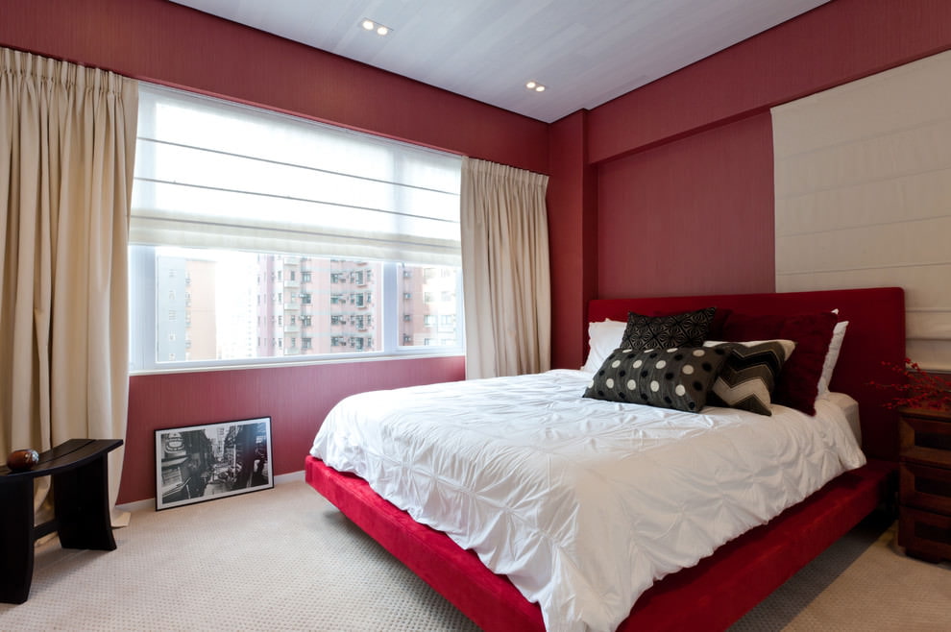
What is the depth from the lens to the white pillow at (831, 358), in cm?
245.3
